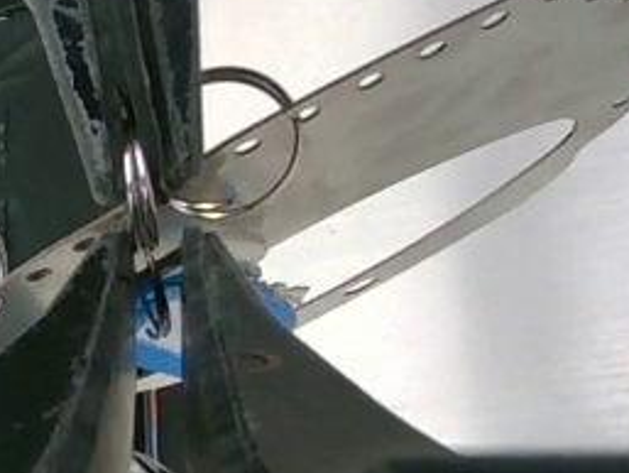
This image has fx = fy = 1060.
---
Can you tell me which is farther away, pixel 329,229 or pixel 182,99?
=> That would be pixel 329,229.
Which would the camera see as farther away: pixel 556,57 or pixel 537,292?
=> It would be pixel 537,292.
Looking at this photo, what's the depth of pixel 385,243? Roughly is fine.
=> Somewhere near 403 mm.
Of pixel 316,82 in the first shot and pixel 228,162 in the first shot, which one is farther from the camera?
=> Farther: pixel 316,82 in the first shot
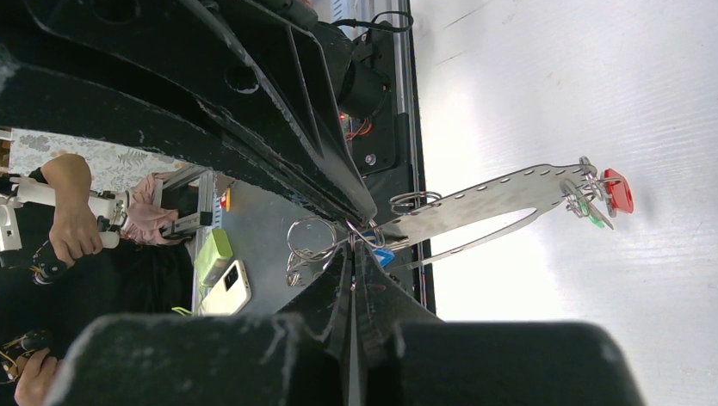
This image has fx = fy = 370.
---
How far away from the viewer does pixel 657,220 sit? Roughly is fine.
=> Maybe 264 mm.
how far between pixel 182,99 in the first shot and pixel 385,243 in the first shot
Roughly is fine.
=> Roughly 271 mm.
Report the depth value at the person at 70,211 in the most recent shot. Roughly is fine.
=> 836 mm.
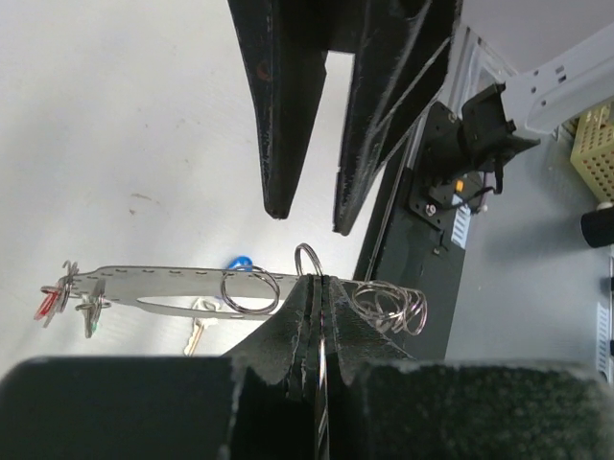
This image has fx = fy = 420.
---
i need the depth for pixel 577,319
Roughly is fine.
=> It's roughly 652 mm from the lens.
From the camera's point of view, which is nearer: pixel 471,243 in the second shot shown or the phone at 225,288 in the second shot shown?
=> Closer: pixel 471,243 in the second shot shown
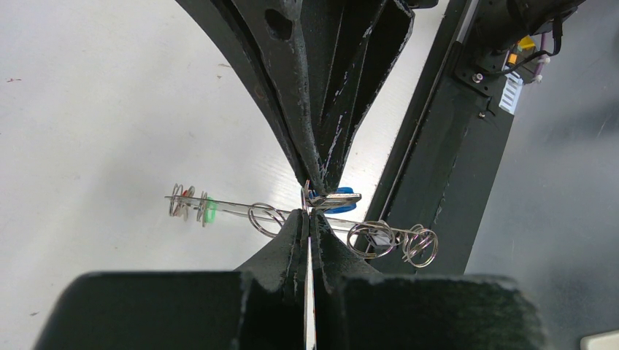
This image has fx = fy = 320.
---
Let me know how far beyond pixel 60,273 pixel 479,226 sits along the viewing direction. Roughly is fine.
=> About 118 mm further away.
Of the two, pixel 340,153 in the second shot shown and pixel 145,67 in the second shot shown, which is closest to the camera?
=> Pixel 145,67 in the second shot shown is nearer.
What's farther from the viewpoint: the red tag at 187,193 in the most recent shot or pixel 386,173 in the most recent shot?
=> Pixel 386,173 in the most recent shot, I'd say.
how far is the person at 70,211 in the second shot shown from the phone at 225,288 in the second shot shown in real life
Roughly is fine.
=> They're about 468 mm apart.
